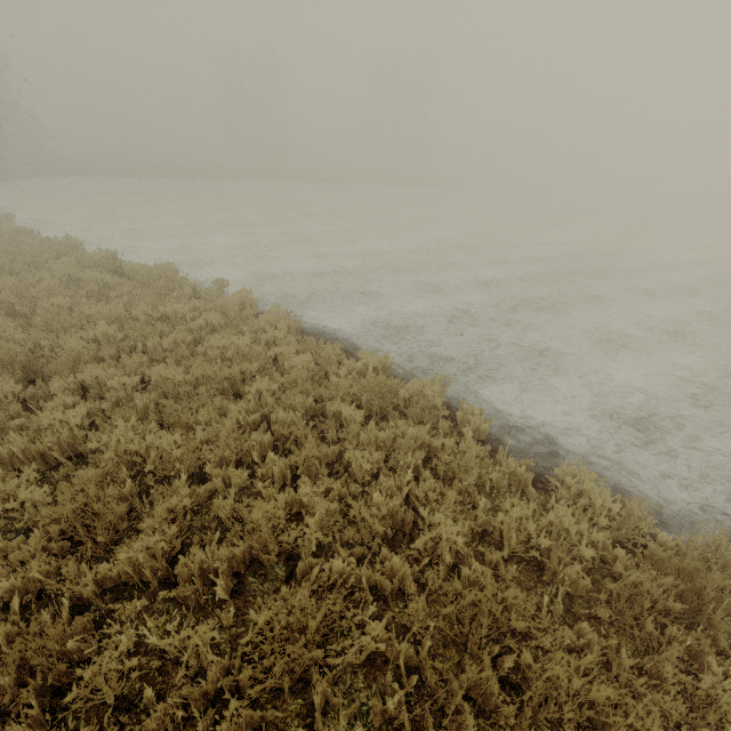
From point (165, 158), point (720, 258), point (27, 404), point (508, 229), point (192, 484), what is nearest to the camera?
point (192, 484)

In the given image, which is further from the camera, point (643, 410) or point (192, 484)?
point (643, 410)

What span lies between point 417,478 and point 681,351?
26.1 feet

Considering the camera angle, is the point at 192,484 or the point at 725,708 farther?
the point at 192,484

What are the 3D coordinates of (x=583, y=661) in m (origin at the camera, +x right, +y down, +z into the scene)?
(1.50, 2.04, 2.52)

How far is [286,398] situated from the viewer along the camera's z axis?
17.4ft

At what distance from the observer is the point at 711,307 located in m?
11.2

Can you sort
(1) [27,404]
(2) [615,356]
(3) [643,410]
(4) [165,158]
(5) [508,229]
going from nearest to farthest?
(1) [27,404]
(3) [643,410]
(2) [615,356]
(5) [508,229]
(4) [165,158]

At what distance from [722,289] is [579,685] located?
1615 cm

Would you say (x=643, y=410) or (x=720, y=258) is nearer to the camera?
(x=643, y=410)

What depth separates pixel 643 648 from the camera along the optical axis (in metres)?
3.02

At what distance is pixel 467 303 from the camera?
416 inches

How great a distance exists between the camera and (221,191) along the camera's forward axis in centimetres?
3447

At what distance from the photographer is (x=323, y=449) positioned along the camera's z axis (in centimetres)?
444

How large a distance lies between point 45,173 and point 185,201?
20076 mm

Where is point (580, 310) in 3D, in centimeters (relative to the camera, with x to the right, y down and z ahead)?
(621, -160, 1054)

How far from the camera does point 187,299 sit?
9000 millimetres

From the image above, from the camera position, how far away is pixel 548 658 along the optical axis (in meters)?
2.83

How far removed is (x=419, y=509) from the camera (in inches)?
145

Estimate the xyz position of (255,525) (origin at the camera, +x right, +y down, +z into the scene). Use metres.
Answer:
(-1.04, 1.51, 3.44)
